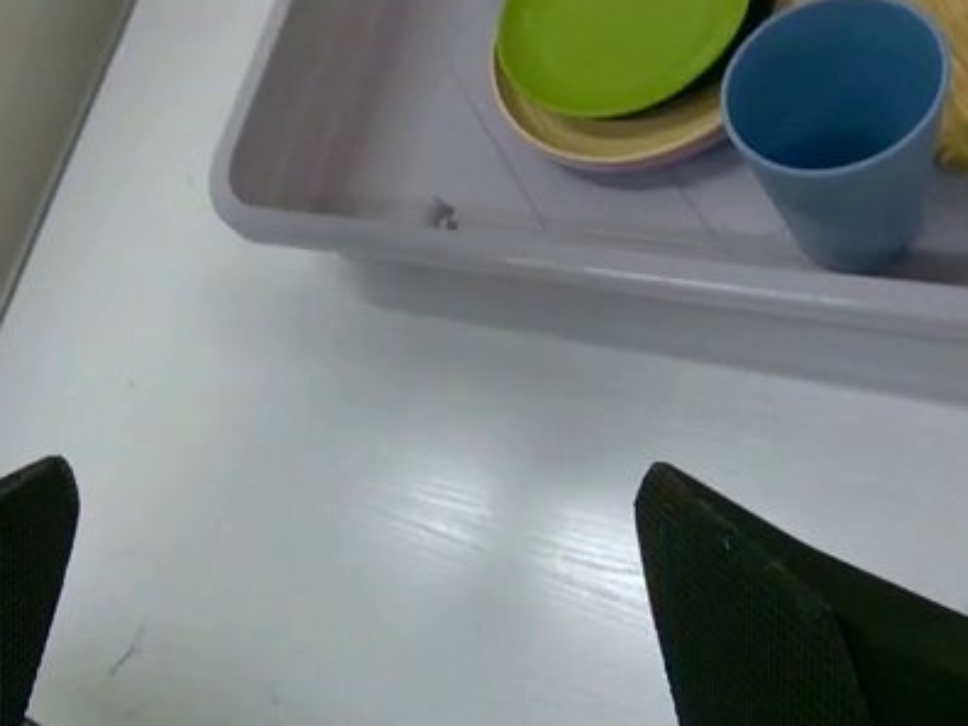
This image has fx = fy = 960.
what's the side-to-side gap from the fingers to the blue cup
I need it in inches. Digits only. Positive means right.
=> +8.2
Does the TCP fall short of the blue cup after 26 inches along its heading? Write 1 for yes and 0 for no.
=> 0
